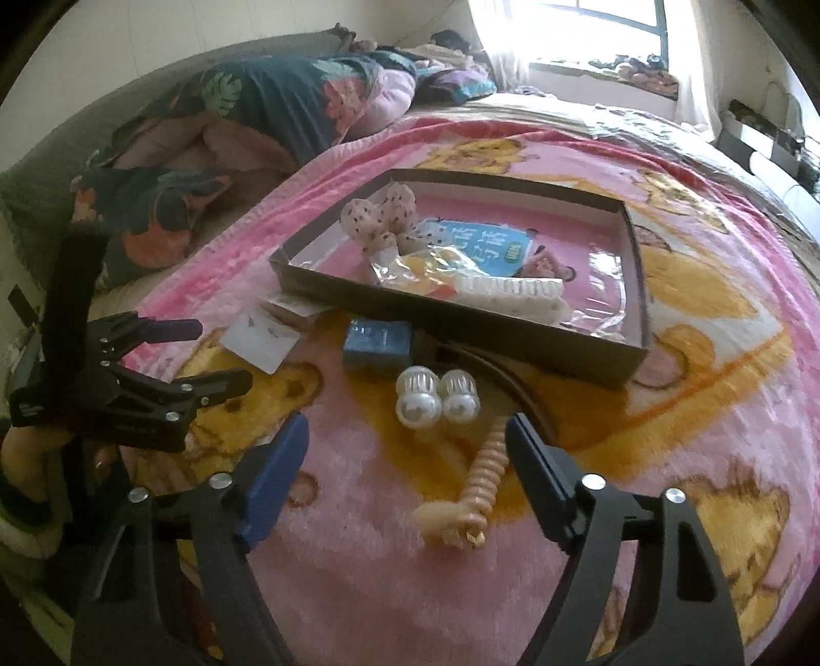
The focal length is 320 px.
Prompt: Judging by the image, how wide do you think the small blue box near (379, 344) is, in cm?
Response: Somewhere near 4.3cm.

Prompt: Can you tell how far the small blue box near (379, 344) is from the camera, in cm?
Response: 19.2cm.

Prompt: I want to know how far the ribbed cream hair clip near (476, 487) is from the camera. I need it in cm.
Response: 13.4cm or so.

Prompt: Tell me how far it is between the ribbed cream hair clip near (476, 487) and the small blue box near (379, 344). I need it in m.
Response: 0.101m or so.

